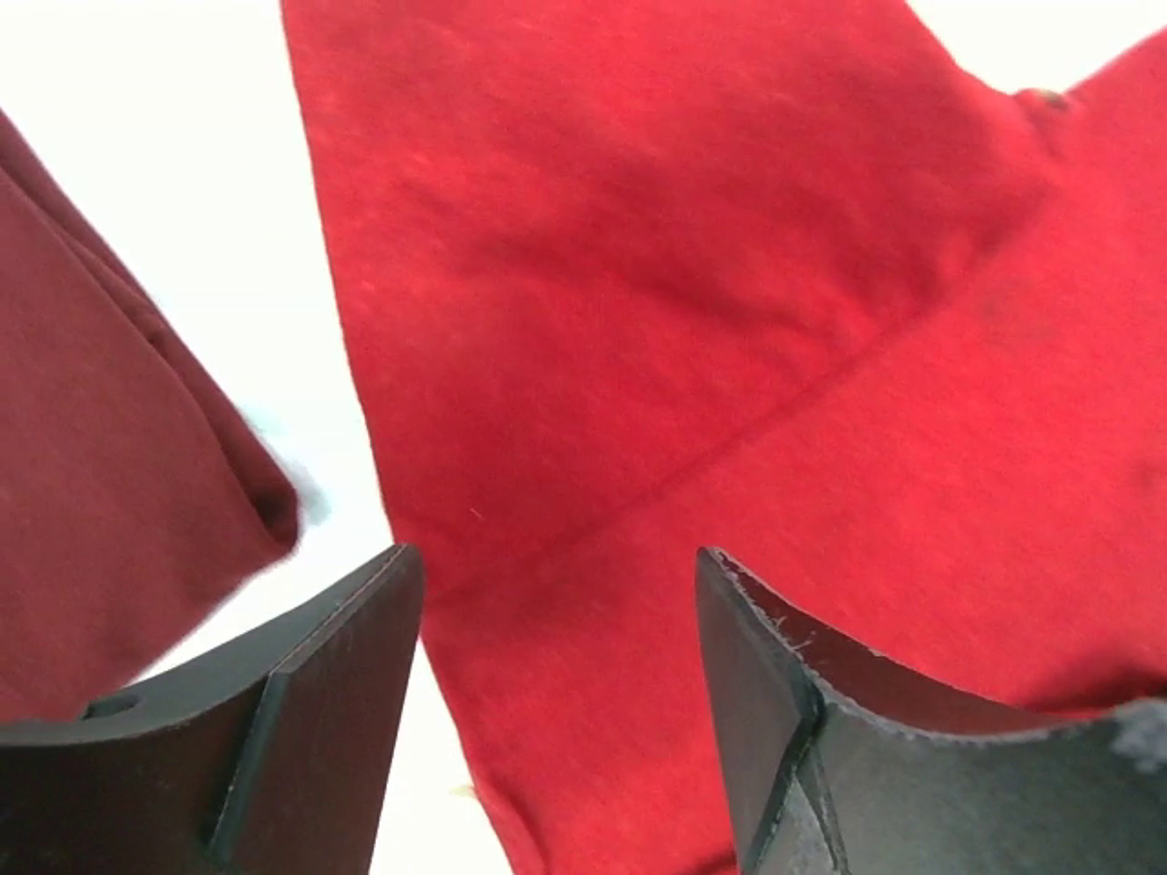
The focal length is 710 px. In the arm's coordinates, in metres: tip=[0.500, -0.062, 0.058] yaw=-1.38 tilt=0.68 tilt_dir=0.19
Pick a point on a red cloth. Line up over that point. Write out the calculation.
Red cloth: at (702, 272)
Spot straight below the gripper: (561, 506)
Error right in the image ≈ 0.035 m
Error up in the image ≈ 0.061 m
Image right, in the arm's axes = (cos(yaw), sin(yaw)) = (cos(-1.38), sin(-1.38)) = (0.190, -0.982)
Image up, in the arm's axes = (-sin(yaw), cos(yaw)) = (0.982, 0.190)
Move = error right × image right + error up × image up = 0.035 × (0.190, -0.982) + 0.061 × (0.982, 0.190) = (0.067, -0.023) m
Goal = tip + move = (0.500, -0.062) + (0.067, -0.023) = (0.567, -0.085) m
Distance to move = √(0.067² + (-0.023)²) = 0.071 m
Already lined up (within 0.02 m)? 0.071 ≥ 0.02, so no
